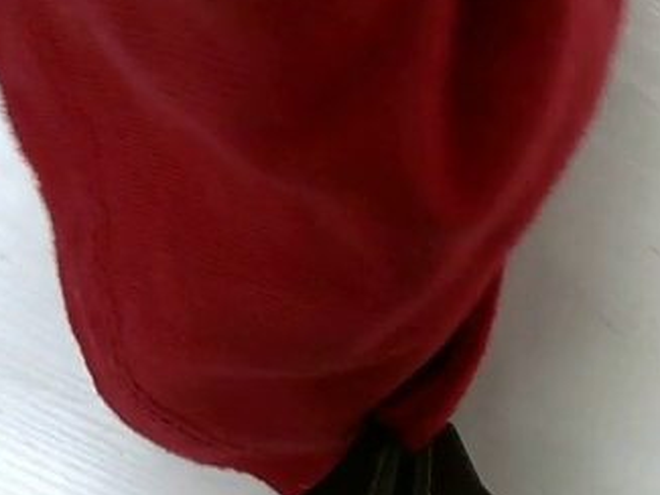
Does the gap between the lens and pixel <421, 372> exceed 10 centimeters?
yes
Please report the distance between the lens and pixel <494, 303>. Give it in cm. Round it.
The camera is 12 centimeters from pixel <494, 303>.
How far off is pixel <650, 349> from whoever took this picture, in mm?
Its depth is about 122 millimeters.
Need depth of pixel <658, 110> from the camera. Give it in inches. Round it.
It's 4 inches away.
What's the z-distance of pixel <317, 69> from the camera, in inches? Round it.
4 inches.
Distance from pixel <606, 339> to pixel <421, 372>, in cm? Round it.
roughly 3 centimeters
